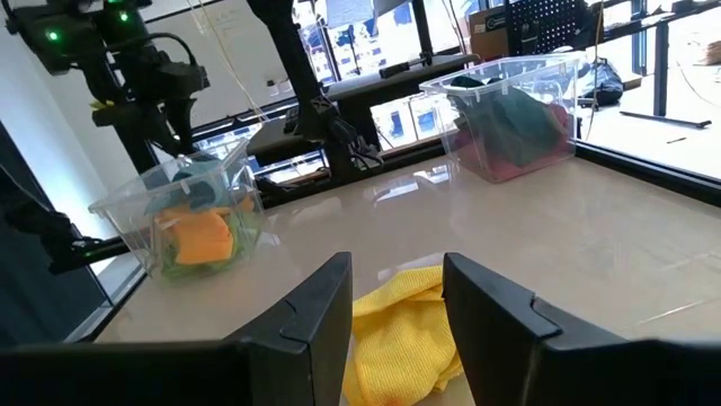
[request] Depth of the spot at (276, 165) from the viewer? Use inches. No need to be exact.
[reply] roughly 38 in
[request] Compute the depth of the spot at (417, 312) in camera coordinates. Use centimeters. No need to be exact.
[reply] roughly 28 cm
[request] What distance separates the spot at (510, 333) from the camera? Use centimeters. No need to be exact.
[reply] roughly 7 cm
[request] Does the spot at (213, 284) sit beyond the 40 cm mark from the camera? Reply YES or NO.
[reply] YES
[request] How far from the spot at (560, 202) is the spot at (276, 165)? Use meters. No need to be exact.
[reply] roughly 0.69 m
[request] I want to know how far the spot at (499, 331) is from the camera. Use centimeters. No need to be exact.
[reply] roughly 7 cm
